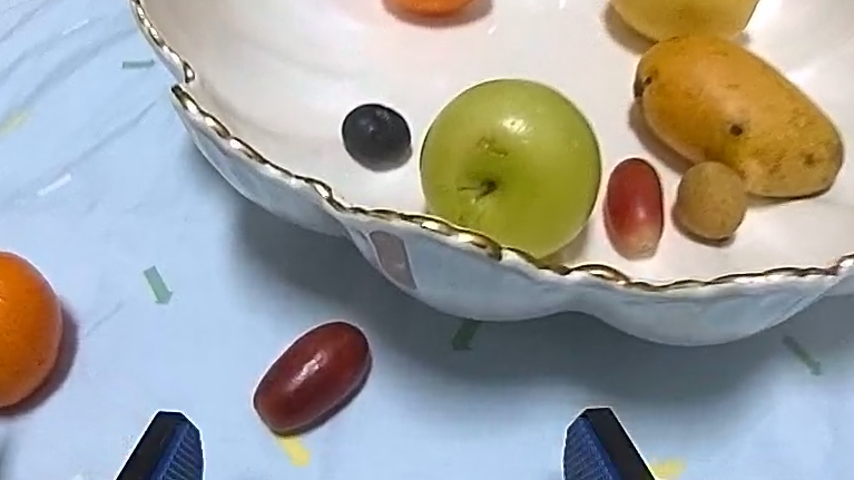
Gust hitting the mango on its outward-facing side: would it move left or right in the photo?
left

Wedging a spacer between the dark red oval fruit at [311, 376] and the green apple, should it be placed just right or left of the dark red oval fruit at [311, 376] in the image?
right

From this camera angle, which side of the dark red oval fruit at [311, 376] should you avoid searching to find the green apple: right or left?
left

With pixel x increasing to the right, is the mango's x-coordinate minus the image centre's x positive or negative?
positive

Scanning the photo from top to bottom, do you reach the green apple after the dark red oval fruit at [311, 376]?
no

